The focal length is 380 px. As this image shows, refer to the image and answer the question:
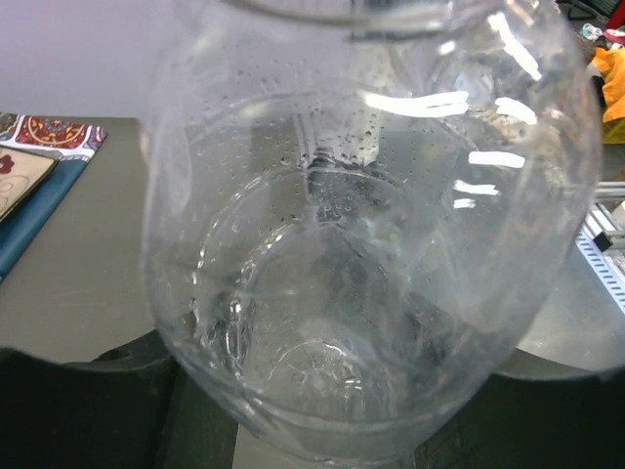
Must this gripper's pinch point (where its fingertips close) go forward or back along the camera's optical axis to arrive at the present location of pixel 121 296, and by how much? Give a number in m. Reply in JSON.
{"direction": "forward", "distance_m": 0.353}

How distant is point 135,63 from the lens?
681 millimetres

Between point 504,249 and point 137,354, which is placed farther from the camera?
point 504,249

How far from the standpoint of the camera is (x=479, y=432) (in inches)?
2.44

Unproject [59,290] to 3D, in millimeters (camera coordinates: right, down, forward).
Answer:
(-339, 73, 495)

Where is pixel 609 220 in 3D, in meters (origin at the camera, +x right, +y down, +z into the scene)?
(0.571, -0.029, 0.737)

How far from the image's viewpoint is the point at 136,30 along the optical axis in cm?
64.1

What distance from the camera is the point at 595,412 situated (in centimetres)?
4.0

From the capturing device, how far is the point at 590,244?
0.683 metres

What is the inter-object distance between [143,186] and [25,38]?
0.314 m

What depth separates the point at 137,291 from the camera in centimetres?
51.1

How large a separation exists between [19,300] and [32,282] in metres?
0.027

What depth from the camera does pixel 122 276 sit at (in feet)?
1.710

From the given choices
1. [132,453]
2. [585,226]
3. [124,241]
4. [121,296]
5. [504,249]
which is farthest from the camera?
[585,226]

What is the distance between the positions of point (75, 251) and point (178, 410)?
0.560 m

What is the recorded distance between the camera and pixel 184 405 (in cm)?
7.4

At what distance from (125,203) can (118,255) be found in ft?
0.331

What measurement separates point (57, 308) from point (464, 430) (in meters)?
0.548

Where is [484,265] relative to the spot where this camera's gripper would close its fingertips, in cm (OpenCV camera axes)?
(16.0, 1.0, 21.6)

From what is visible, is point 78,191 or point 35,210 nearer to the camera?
point 35,210

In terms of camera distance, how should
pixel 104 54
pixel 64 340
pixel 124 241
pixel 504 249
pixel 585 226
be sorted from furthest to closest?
1. pixel 585 226
2. pixel 104 54
3. pixel 124 241
4. pixel 64 340
5. pixel 504 249

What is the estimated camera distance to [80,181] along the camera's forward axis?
0.616m

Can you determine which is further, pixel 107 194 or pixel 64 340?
pixel 107 194

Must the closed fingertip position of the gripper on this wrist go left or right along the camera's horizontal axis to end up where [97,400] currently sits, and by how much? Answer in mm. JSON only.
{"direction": "left", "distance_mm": 29}

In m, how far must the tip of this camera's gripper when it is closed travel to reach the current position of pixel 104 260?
0.487

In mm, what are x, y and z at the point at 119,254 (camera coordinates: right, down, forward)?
(-282, 28, 541)

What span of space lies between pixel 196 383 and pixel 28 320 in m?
0.510
